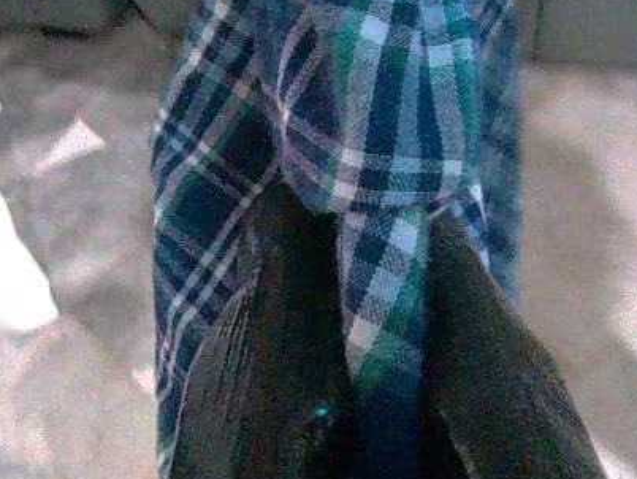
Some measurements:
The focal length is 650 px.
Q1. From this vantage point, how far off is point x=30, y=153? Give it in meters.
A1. About 1.10 meters.

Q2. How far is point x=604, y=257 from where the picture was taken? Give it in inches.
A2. About 33 inches.

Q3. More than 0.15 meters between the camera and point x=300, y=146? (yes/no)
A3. No.

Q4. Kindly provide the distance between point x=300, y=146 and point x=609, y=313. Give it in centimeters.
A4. About 83 centimeters.

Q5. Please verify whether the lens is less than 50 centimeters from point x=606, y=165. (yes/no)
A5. No.

